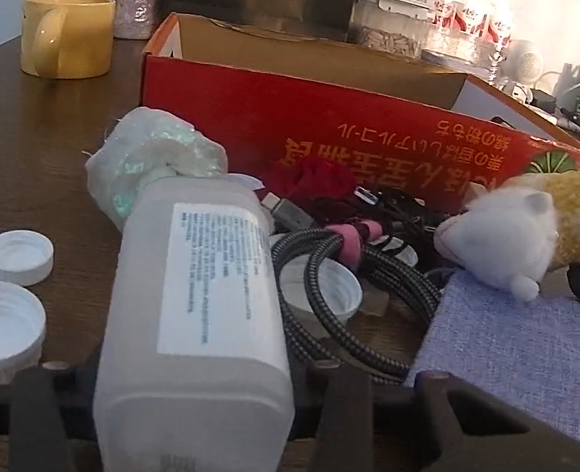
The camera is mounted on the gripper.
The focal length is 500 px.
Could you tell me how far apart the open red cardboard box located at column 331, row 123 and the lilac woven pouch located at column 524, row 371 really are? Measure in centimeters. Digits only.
17.6
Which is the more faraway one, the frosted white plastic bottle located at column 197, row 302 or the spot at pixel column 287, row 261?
spot at pixel column 287, row 261
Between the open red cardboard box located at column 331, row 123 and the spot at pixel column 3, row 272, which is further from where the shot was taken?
open red cardboard box located at column 331, row 123
